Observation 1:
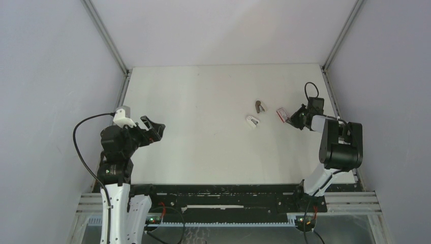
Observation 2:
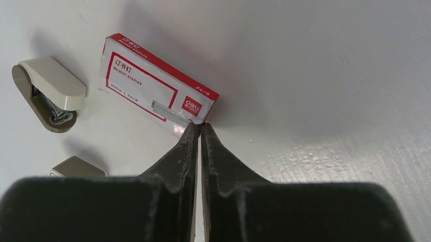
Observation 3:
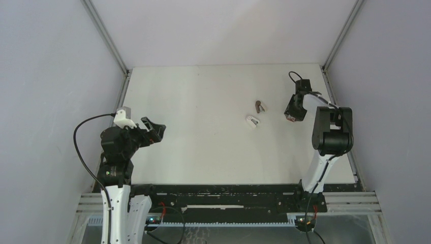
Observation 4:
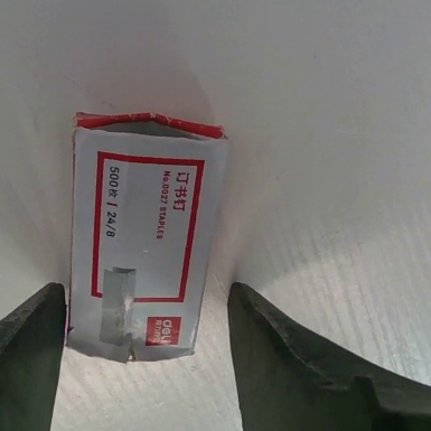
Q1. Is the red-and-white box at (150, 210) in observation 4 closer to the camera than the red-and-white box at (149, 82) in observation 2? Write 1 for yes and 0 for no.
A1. 1

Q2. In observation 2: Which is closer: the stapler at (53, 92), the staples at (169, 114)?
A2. The staples.

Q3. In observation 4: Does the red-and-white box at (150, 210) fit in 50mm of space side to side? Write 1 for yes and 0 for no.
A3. 1

